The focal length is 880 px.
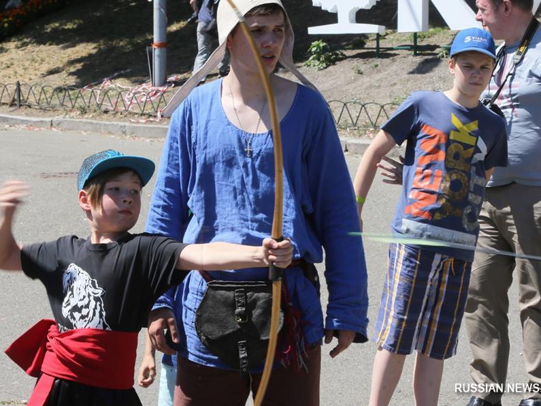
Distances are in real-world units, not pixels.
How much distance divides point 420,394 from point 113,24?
17503 millimetres

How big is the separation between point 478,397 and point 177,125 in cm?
232

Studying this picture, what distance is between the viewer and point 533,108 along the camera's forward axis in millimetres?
4119

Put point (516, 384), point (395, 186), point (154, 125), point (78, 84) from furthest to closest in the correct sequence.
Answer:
point (78, 84), point (154, 125), point (395, 186), point (516, 384)

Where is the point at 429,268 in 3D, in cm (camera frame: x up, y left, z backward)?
(-28, -68, -374)

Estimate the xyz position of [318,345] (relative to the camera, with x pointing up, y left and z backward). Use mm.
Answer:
(-462, -156, -2837)

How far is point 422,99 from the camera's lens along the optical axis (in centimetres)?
380

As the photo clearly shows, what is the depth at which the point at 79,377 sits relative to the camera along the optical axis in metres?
2.85

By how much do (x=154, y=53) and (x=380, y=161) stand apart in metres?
11.7

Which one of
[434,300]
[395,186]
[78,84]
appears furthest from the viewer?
[78,84]

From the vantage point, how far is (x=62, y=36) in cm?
2023

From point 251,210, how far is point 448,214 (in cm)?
127

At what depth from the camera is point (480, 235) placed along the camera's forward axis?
4375 mm

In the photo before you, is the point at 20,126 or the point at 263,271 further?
the point at 20,126

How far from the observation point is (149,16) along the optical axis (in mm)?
20469

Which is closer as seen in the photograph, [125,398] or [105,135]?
[125,398]

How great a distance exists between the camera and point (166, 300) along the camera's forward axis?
2934 mm

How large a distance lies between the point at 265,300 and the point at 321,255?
236mm

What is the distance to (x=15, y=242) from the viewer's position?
2.99m

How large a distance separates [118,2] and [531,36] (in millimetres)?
19000

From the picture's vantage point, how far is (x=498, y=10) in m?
4.15

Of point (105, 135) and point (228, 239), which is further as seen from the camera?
point (105, 135)

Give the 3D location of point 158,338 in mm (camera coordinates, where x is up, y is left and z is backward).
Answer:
(-444, 366, -2880)
